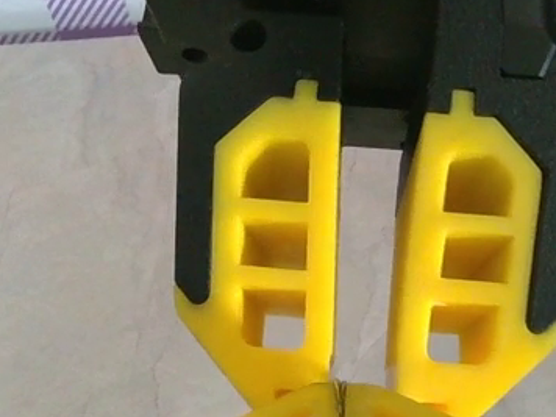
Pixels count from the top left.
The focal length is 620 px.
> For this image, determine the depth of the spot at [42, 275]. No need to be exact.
About 44 centimeters.
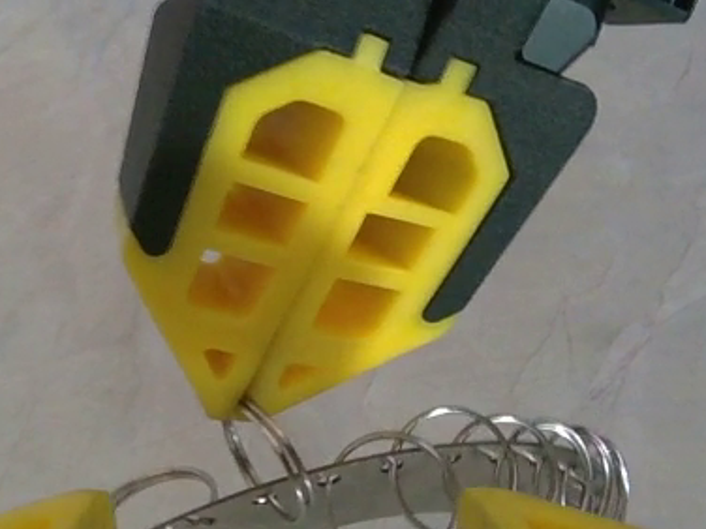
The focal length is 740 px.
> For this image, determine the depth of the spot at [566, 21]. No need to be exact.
About 9 centimeters.
